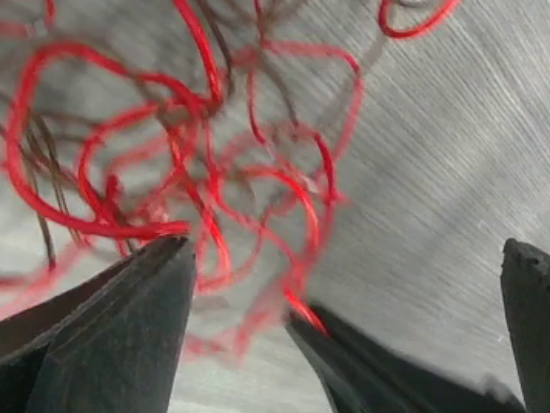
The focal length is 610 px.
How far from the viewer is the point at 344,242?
0.259m

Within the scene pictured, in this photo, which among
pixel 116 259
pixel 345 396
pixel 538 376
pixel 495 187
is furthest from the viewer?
pixel 495 187

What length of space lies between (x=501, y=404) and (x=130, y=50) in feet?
0.529

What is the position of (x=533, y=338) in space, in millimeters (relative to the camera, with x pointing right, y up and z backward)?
(52, -27, -117)

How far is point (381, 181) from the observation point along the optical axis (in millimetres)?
246

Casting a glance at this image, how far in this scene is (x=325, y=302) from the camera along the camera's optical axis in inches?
10.91

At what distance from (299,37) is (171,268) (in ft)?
0.301

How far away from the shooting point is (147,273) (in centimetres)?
12.2

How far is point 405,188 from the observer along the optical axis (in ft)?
0.842

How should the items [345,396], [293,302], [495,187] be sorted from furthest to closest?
1. [495,187]
2. [293,302]
3. [345,396]

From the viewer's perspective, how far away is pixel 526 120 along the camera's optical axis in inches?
10.52

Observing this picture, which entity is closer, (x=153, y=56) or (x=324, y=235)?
(x=153, y=56)

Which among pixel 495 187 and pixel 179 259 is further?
pixel 495 187

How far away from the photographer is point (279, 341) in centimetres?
27.8

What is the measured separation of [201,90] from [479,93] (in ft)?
0.398

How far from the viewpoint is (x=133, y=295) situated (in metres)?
0.113

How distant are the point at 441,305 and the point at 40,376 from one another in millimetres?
275

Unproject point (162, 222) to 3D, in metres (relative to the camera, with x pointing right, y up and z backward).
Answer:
(-0.037, -0.005, -0.210)

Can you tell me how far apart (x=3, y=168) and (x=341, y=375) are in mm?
129

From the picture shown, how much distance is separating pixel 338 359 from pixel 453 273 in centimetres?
11.7

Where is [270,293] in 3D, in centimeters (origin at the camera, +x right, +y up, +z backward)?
(-0.1, -3.6, -25.6)

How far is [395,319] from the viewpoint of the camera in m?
0.313
